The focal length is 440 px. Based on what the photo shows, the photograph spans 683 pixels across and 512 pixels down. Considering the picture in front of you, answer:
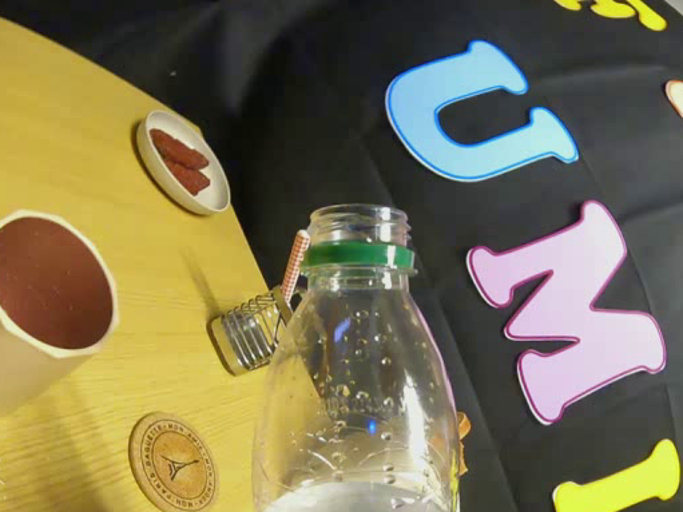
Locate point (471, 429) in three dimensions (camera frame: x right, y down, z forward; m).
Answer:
(0.213, 0.316, 0.635)

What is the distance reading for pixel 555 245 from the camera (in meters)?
0.66

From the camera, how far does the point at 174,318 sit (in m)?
0.43

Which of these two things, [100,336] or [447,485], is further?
[100,336]

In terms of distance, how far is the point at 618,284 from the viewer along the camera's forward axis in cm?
63.2

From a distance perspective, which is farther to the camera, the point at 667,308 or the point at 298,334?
the point at 667,308

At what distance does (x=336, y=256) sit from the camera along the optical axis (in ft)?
0.36

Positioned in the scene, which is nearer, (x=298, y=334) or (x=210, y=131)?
(x=298, y=334)

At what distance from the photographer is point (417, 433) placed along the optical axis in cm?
9.5

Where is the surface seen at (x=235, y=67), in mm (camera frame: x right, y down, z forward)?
(-220, -475, 838)

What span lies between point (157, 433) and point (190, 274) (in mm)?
271

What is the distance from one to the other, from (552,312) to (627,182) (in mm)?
315

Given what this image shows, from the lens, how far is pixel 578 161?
26.60 inches

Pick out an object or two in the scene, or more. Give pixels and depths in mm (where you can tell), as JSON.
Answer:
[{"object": "small ribbed glass jar", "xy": [249, 328]}, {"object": "pale wooden cup", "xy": [10, 322], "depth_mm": 128}, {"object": "clear plastic bottle", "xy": [356, 463]}, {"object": "round wooden coaster", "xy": [173, 464], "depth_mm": 273}, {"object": "black cloth wall", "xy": [668, 302], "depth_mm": 612}, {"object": "small white dish", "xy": [183, 165], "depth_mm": 663}]

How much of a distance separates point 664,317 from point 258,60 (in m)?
0.95

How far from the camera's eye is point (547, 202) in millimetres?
673

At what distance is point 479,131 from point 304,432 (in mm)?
728

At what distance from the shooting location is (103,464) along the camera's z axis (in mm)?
225
